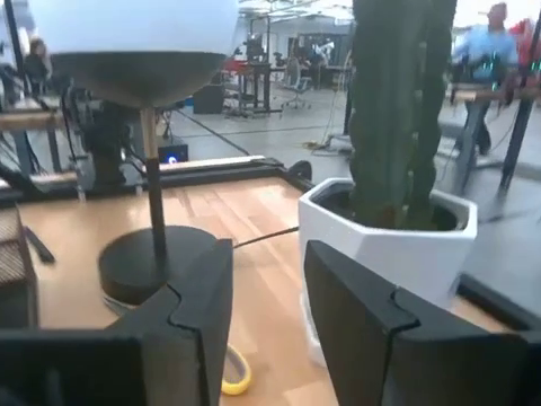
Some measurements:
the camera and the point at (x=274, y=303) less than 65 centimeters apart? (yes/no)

Yes

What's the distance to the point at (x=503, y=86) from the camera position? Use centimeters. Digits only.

329.0

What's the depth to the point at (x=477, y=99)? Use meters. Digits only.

2.951

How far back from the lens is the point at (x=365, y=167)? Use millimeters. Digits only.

294

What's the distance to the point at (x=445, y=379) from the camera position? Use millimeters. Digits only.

49

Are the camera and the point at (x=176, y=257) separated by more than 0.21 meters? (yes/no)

Yes

